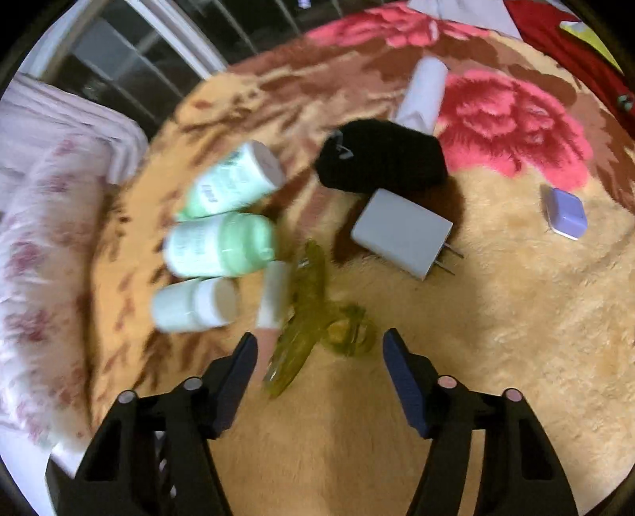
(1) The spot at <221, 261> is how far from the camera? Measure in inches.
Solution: 6.2 inches.
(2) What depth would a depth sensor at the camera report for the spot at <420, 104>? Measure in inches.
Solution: 5.6 inches.
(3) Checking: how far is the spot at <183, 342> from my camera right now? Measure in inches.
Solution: 7.6 inches.
